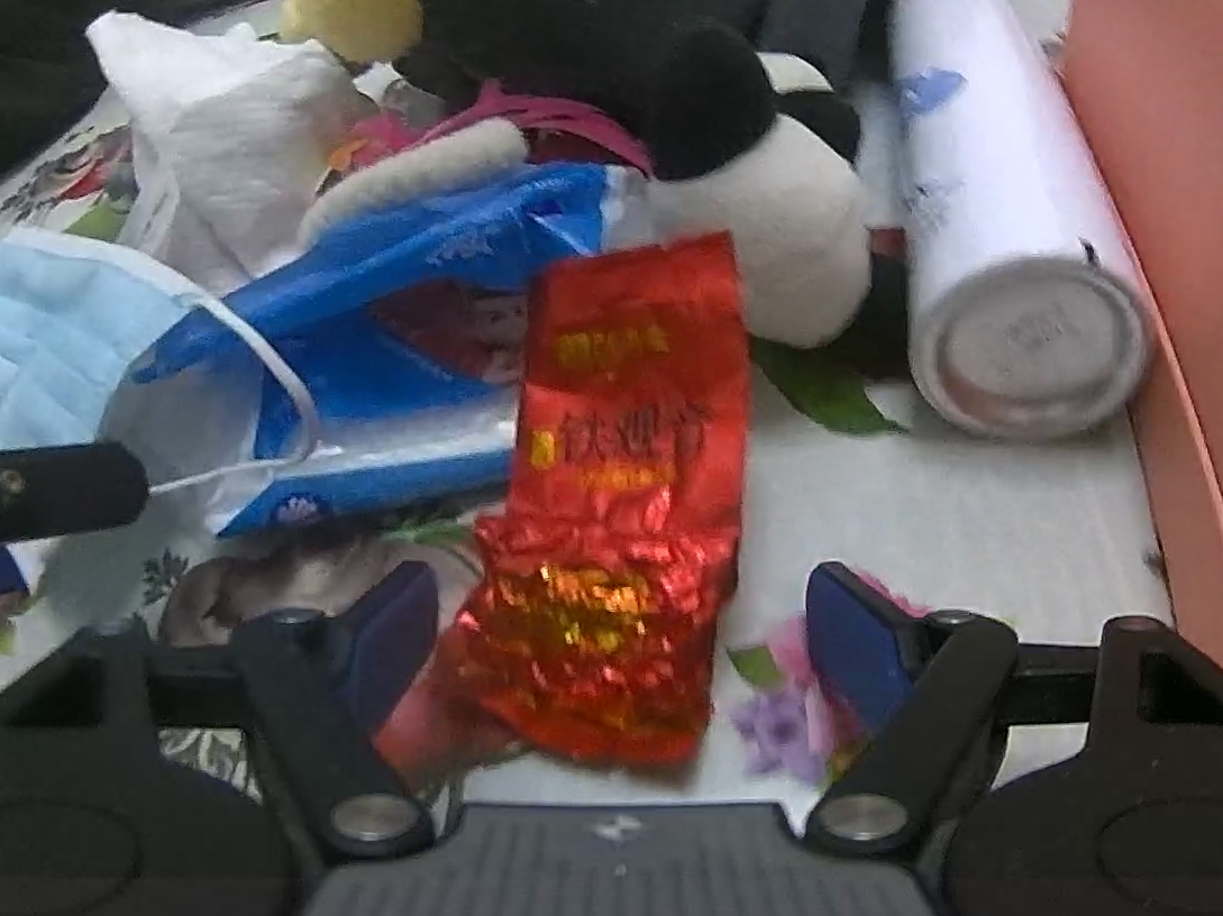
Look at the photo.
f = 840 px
> Can u tell how long the crinkled red foil packet seen at x=586, y=633 is
[A] 0.055 meters
[B] 0.104 meters
[B] 0.104 meters
